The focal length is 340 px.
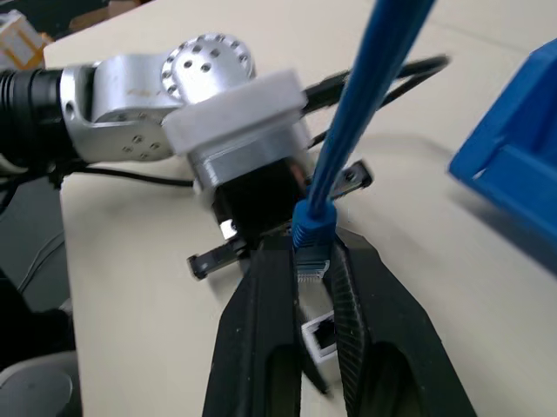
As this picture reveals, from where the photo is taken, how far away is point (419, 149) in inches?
9.29

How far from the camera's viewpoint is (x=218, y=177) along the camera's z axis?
0.430 ft

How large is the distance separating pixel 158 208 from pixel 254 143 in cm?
15.0

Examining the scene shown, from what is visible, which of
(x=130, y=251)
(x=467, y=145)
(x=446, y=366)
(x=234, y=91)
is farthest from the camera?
(x=130, y=251)

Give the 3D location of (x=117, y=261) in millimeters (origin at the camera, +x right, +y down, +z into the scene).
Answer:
(-107, 37, 235)

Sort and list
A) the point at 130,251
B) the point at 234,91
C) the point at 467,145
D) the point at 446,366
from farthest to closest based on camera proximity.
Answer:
the point at 130,251 → the point at 467,145 → the point at 234,91 → the point at 446,366

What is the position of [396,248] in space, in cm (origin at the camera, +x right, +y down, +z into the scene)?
(7.0, 2.4, 19.7)

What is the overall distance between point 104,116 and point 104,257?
10.1 cm

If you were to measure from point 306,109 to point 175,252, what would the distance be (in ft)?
0.43

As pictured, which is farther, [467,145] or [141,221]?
[141,221]

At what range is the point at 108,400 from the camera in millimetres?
179

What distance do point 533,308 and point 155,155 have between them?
228 mm

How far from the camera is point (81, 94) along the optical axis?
0.20 m

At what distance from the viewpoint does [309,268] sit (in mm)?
104

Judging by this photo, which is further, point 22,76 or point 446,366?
point 22,76

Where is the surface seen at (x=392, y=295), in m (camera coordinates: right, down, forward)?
(0.023, 0.017, 0.067)

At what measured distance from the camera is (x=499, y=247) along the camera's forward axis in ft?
0.60

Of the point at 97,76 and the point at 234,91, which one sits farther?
the point at 97,76

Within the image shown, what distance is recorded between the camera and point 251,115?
126 mm

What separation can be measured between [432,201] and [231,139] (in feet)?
0.46

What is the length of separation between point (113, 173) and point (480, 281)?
24.9 centimetres

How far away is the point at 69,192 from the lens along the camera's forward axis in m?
0.29

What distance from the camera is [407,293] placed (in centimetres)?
6.8
